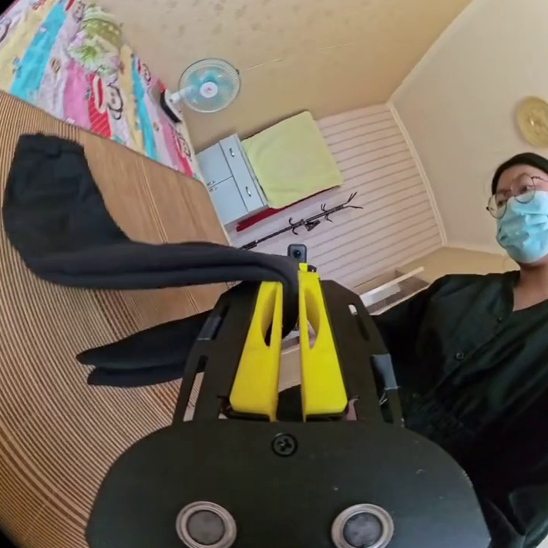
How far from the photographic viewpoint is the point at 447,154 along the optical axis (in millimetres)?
2067

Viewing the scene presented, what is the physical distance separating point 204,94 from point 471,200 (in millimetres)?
3244

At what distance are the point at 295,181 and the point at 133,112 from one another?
212.3 centimetres

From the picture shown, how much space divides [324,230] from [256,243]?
0.966 metres

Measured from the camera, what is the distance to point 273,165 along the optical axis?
2.586 metres

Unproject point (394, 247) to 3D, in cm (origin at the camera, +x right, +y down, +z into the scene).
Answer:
(180.4, -40.1, 291.0)

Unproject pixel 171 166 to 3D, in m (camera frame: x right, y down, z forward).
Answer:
(-0.598, -0.610, 1.078)

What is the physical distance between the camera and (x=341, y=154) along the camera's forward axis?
2.756 meters

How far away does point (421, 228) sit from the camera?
284.3cm

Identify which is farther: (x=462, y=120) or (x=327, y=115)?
(x=327, y=115)

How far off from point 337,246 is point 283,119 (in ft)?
6.289

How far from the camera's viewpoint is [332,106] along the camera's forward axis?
2445mm

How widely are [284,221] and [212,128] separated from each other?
1506mm

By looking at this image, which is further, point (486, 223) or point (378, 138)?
point (378, 138)

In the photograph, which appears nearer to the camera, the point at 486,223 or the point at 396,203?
the point at 486,223

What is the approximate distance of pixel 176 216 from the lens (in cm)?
97.1

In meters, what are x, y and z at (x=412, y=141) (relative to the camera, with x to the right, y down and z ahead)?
(2.195, -2.178, 2.633)

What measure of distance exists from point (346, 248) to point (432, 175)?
6.239 feet

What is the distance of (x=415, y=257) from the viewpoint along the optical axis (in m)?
2.913

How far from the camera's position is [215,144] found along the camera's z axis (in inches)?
94.68

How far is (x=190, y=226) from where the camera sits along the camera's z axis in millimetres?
1079
